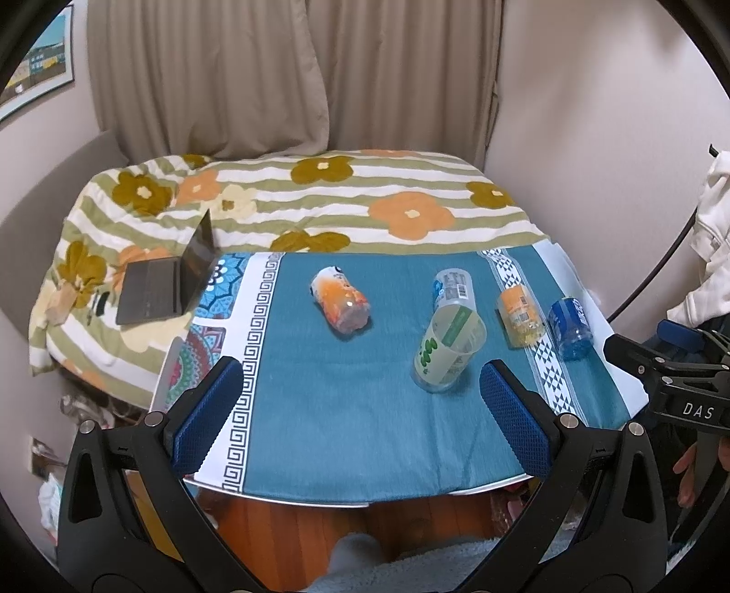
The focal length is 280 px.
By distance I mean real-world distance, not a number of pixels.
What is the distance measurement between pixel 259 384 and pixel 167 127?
1514mm

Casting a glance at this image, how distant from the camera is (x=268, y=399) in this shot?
322 mm

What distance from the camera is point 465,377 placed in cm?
34.9

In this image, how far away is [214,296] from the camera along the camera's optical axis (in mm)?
431

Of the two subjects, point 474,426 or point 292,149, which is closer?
point 474,426

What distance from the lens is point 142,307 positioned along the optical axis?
600 millimetres

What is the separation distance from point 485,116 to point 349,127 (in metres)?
0.75

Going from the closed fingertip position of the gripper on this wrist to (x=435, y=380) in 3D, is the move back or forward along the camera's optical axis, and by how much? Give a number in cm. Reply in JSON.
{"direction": "forward", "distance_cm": 18.0}

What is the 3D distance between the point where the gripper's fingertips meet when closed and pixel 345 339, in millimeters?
266

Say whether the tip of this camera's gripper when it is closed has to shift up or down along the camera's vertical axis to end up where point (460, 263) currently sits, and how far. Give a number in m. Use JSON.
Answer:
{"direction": "up", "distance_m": 0.066}

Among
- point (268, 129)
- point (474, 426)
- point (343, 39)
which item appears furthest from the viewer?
point (268, 129)

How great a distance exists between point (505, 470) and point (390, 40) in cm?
157.9

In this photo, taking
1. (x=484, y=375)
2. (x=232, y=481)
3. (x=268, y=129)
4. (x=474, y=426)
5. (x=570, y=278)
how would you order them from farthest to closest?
(x=268, y=129)
(x=570, y=278)
(x=474, y=426)
(x=232, y=481)
(x=484, y=375)

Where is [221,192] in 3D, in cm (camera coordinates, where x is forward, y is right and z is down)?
(103.5, -59.6, -36.7)

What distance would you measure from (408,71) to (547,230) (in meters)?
1.03

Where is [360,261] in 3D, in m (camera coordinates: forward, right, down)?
(0.506, -0.005, -0.033)

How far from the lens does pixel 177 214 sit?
92.8 centimetres

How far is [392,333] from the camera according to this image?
39.9 cm

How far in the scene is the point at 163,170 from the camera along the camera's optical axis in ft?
3.58

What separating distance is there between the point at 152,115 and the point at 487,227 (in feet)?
5.52

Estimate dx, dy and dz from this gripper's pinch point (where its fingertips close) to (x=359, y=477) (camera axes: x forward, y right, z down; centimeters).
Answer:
(12.7, -0.4, 18.6)

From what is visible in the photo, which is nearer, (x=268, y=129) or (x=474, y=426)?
(x=474, y=426)

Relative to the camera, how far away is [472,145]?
141.1cm

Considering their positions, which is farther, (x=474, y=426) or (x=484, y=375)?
(x=474, y=426)

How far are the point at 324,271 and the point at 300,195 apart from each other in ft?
2.28

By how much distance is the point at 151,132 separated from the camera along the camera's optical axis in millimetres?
1032

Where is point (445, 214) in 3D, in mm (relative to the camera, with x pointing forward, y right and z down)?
(944, 289, -231)
